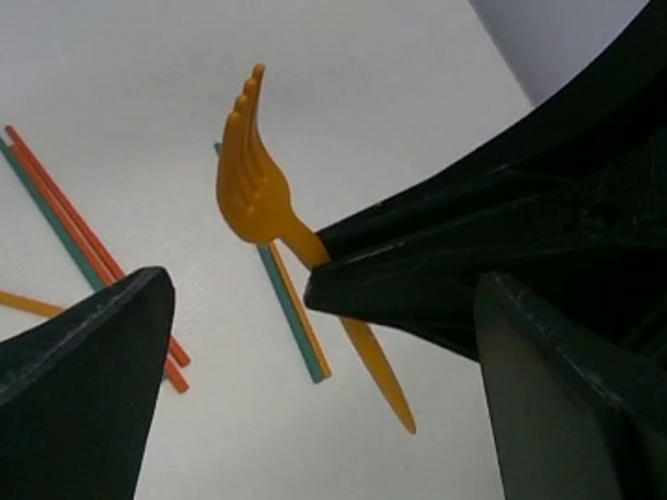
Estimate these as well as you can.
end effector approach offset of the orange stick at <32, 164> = 0.222 metres
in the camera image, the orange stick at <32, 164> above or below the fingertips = above
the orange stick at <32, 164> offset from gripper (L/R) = 0.193 metres left
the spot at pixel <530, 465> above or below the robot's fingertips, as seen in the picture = below
